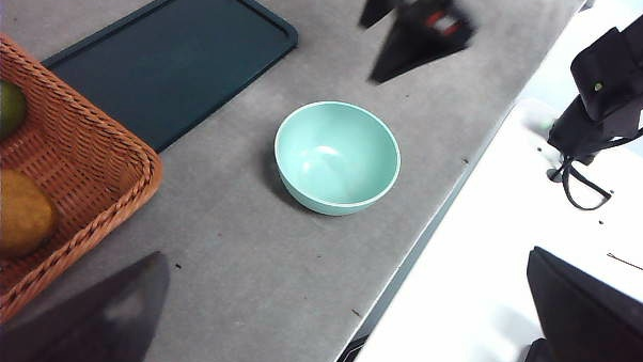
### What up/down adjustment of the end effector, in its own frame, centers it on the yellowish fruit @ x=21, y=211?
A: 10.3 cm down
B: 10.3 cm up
A

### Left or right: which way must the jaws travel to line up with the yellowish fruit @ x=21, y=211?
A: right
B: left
B

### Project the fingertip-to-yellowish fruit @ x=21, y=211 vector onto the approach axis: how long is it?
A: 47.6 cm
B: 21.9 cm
B

